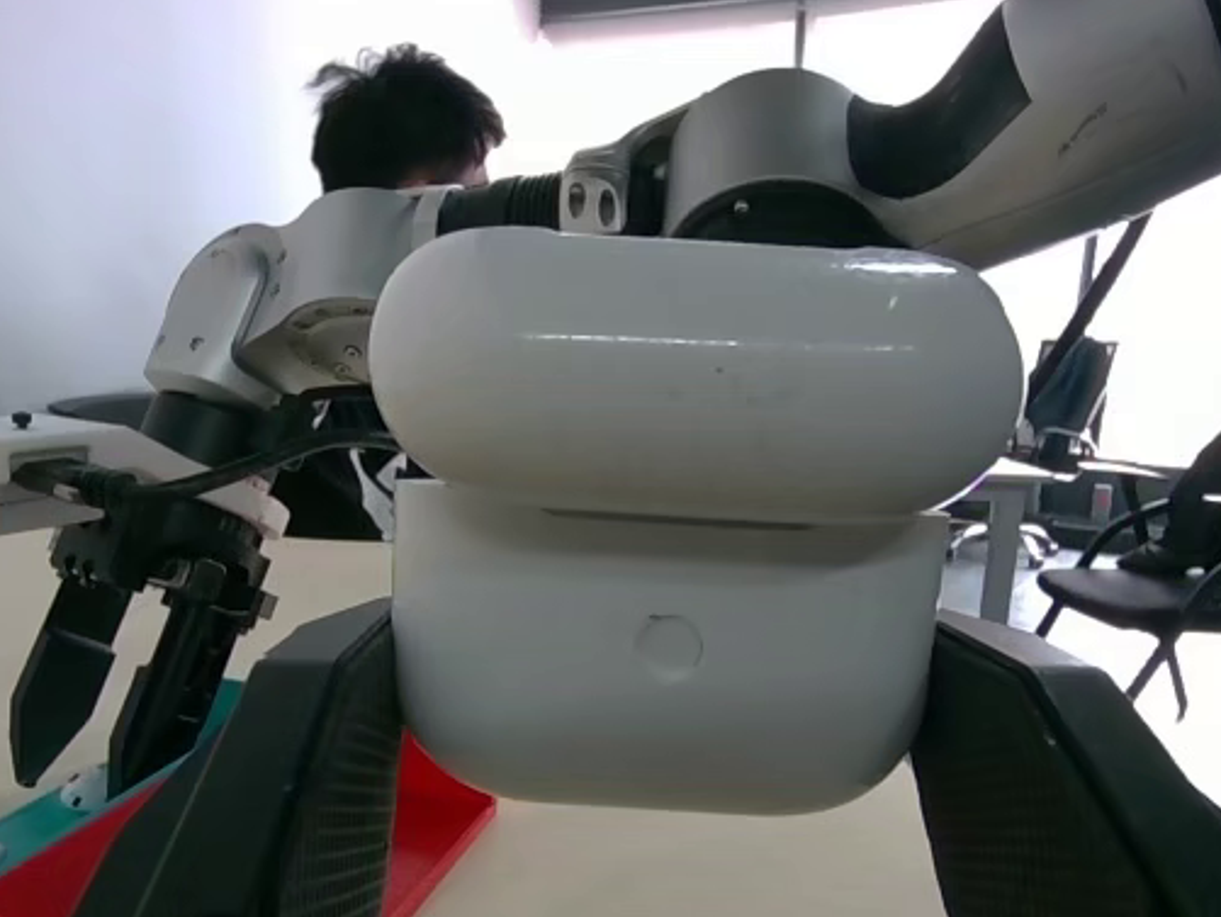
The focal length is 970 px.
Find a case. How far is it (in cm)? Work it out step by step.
Pixel: (704, 546)
Opposite edges: (397, 635), (928, 671)
Span in the image = √((928 - 397)² + (671 - 635)²) = 532 px
Real span ≈ 4.9 cm
Depth = focal length · real span / span in the image = 970 · 4.9 / 532 = 8.9 cm
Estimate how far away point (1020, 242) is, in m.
0.283
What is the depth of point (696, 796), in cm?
9.0
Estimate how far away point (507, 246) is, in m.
0.078
